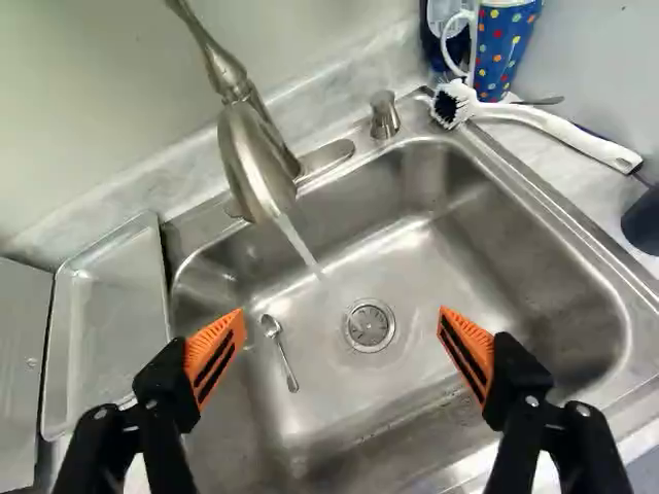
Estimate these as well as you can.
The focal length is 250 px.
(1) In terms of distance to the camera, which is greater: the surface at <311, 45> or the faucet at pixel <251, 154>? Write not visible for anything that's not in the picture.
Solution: The surface at <311, 45>.
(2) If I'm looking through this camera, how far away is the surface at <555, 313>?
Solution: 13.8 in.
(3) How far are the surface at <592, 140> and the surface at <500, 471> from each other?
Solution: 17.1 in.
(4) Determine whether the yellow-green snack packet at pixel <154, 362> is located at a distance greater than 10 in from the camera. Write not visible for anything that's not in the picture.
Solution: not visible
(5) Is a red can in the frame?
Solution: No.
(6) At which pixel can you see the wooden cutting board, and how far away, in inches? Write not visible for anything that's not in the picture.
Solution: not visible
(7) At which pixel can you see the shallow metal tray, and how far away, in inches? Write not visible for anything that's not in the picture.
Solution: <112, 314>, 16.4 in
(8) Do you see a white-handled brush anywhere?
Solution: Yes.
